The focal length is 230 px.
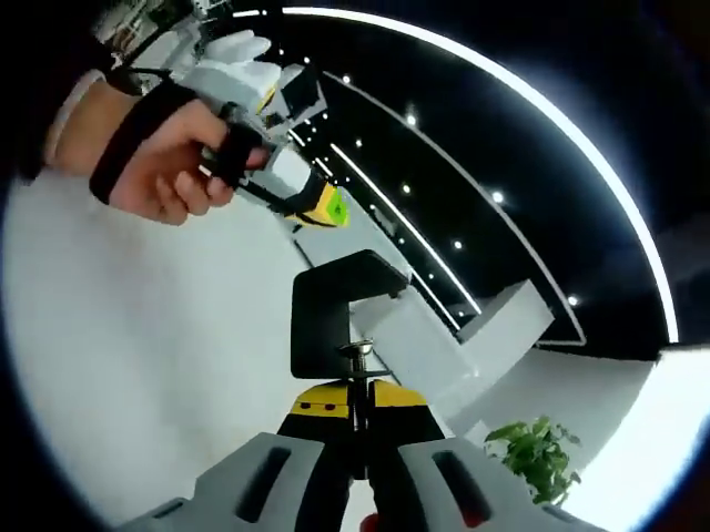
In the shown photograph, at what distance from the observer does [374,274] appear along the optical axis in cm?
11.9

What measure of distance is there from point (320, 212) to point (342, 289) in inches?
2.88

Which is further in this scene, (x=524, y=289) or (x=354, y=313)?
(x=524, y=289)

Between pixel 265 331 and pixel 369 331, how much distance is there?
0.57m

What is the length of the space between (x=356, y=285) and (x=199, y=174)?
0.12 metres

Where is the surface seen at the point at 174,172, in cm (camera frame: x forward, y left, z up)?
(10.1, 12.0, 6.0)

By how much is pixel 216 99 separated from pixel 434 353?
796 millimetres

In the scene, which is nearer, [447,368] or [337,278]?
[337,278]

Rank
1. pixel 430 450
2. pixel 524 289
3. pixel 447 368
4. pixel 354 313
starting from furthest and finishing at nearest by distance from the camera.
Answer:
pixel 524 289 → pixel 354 313 → pixel 447 368 → pixel 430 450

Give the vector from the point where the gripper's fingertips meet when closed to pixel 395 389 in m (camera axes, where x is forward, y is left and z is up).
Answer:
(-0.039, -0.001, 0.004)

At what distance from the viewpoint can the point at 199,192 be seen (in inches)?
4.54

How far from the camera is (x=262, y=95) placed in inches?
4.42

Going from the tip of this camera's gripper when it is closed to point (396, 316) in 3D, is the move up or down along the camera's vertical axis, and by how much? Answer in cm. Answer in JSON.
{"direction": "down", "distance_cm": 10.9}

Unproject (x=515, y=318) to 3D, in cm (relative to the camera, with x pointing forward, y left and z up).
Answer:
(251.6, -191.6, -66.0)

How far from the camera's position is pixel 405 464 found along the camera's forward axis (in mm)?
45

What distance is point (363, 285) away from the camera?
4.98 inches

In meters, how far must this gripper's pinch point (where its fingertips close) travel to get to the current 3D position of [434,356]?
0.67

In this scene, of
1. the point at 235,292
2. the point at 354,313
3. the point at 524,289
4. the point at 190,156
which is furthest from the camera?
the point at 524,289

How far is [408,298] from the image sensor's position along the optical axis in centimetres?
76.3

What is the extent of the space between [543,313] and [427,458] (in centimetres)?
347.1

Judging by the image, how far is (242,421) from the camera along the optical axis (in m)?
0.12

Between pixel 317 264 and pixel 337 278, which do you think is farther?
pixel 317 264

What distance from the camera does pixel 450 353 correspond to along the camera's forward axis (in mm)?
699

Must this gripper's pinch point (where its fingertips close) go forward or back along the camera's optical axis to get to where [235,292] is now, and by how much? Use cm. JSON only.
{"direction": "forward", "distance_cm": 11.3}

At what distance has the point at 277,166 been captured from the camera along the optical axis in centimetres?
12.9

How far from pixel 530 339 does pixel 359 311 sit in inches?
110.65

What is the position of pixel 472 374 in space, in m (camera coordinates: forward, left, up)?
(0.675, -0.359, -0.361)
